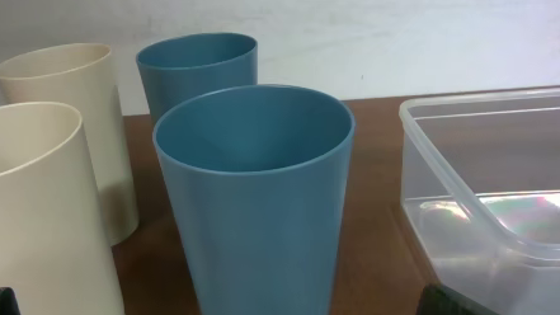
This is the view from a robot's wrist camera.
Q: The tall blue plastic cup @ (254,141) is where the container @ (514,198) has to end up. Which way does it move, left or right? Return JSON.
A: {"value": "left"}
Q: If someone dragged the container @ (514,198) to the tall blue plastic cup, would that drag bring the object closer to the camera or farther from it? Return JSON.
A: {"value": "closer"}
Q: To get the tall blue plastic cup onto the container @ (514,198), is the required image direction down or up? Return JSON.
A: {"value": "down"}
